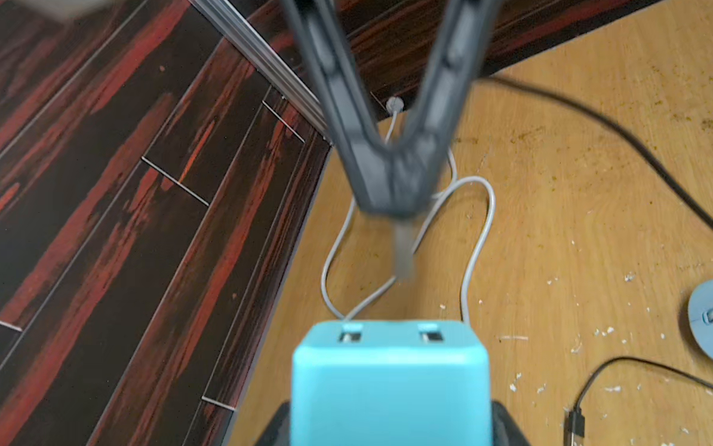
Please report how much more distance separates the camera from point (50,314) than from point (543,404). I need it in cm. 12.9 cm.
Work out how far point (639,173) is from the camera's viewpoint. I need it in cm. 36.5 cm.
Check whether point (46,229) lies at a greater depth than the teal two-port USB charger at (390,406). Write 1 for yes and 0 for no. 1
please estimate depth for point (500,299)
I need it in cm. 40.0 cm.
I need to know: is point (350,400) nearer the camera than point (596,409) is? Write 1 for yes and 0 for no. 1
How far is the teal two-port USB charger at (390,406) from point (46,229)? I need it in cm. 52.5 cm.
